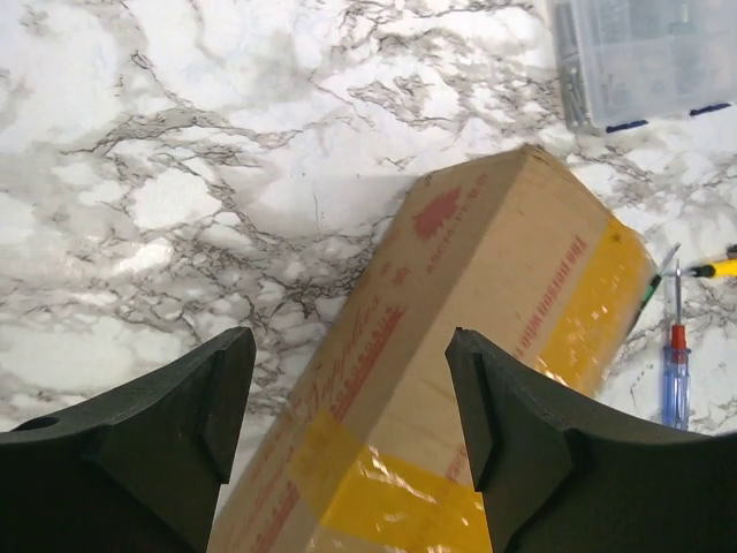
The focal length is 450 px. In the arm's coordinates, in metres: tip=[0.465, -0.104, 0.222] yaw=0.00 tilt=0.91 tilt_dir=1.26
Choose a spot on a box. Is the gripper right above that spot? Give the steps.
Box: pixel (500, 247)
Going straight down, the gripper lands at: (263, 300)
Error right in the image ≈ 0.105 m
Error up in the image ≈ 0.035 m
Image right, in the arm's axes = (cos(yaw), sin(yaw)) = (cos(0.00), sin(0.00)) = (1.000, 0.000)
Image up, in the arm's axes = (-sin(yaw), cos(yaw)) = (0.000, 1.000)
Move = error right × image right + error up × image up = 0.105 × (1.000, 0.000) + 0.035 × (0.000, 1.000) = (0.105, 0.035) m
Target = tip + move = (0.465, -0.104) + (0.105, 0.035) = (0.570, -0.069) m
Distance to move = √(0.105² + 0.035²) = 0.111 m
Lined up (within 0.02 m)? 0.111 ≥ 0.02, so no
